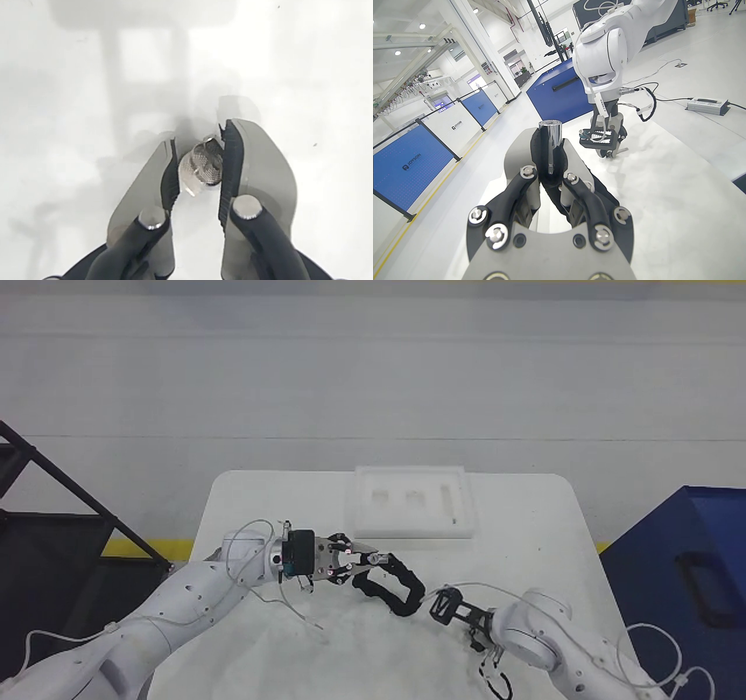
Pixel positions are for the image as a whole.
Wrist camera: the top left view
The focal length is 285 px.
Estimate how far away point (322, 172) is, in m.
0.151
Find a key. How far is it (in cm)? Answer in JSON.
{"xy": [199, 172], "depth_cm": 11.9}
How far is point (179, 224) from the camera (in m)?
0.161
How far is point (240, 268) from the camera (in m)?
0.084
